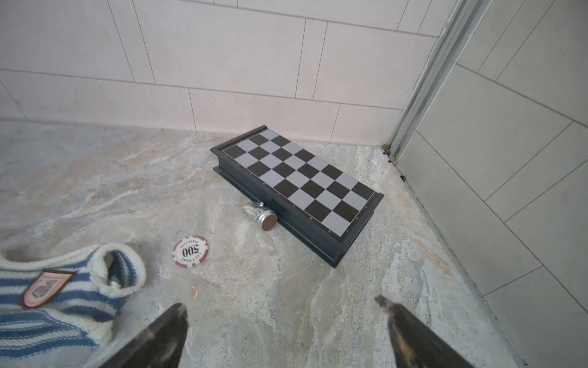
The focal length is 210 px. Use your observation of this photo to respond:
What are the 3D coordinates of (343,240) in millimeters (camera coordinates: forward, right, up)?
(241, 70, -47)

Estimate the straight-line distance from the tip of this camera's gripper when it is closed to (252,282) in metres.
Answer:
0.153

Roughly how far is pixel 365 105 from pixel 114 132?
511 mm

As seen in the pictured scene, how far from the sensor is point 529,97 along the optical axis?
264 millimetres

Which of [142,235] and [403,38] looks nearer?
[142,235]

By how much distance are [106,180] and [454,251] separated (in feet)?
1.896

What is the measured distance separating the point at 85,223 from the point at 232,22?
0.354m

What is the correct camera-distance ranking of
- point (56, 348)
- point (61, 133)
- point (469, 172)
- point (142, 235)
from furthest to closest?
point (61, 133)
point (469, 172)
point (142, 235)
point (56, 348)

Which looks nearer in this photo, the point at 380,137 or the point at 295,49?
the point at 295,49

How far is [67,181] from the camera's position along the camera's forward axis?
30.6 centimetres

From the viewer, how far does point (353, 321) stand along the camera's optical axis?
0.729ft

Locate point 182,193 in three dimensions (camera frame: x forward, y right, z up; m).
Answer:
(0.316, -0.154, 0.007)

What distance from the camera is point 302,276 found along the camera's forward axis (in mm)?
249

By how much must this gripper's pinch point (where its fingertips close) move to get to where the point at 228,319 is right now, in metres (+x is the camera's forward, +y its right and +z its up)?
(0.116, -0.055, -0.065)

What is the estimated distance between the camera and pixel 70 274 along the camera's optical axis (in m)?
0.214

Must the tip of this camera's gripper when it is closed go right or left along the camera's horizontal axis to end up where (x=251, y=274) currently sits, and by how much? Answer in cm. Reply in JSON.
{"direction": "left", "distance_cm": 3.7}

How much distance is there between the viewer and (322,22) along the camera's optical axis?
0.345 meters

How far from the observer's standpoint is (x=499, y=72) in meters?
0.297

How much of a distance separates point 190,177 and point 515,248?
1.554 feet

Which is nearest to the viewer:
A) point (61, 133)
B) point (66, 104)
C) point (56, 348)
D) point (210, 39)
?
point (56, 348)

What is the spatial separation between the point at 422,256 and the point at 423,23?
1.188 ft

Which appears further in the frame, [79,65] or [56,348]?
[79,65]

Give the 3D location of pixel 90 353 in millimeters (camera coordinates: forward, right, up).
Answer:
(184, -174, -130)

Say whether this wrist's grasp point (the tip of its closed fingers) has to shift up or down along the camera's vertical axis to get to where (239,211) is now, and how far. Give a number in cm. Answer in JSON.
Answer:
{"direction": "up", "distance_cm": 3.2}

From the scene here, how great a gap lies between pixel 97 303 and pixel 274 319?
0.172m

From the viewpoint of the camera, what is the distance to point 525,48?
0.270 m

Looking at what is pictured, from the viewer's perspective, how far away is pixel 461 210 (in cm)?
34.3
